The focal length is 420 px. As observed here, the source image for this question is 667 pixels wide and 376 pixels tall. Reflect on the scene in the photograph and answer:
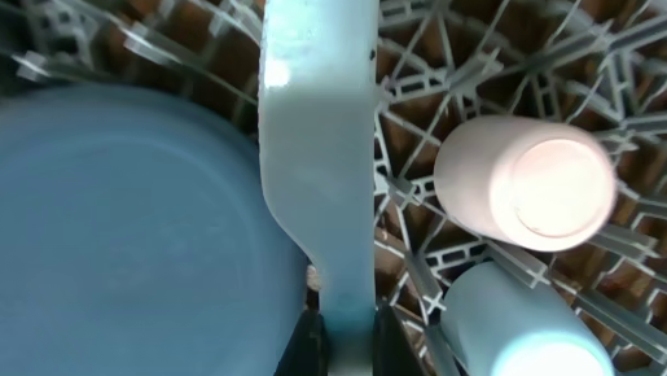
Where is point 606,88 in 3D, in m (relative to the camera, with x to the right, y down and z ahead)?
(0.178, -0.065, 0.263)

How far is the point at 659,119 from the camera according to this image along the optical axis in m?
0.250

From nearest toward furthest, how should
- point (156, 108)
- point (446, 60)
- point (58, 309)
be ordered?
1. point (58, 309)
2. point (156, 108)
3. point (446, 60)

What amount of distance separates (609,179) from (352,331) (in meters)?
0.150

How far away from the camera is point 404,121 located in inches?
10.77

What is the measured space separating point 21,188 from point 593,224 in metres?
0.245

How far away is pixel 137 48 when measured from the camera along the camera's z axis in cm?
20.8

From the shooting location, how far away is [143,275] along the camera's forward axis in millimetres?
190

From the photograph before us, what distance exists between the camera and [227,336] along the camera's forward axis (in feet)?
0.650

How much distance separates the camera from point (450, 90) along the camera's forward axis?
266mm

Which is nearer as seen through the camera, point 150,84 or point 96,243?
point 96,243

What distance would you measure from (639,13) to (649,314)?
0.196 metres

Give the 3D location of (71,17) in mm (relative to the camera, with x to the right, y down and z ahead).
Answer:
(-170, -111, 281)

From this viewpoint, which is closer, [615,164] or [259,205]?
[259,205]

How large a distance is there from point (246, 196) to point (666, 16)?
0.799 ft

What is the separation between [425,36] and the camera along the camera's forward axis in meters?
0.271

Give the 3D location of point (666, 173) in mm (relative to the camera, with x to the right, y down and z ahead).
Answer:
(219, -10, 263)

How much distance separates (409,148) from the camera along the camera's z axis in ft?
0.918

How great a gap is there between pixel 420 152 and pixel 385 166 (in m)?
0.025

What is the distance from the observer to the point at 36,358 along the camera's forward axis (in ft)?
0.574

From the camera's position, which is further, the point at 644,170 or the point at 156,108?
the point at 644,170

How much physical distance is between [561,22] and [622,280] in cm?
18.3

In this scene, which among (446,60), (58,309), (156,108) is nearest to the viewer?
(58,309)
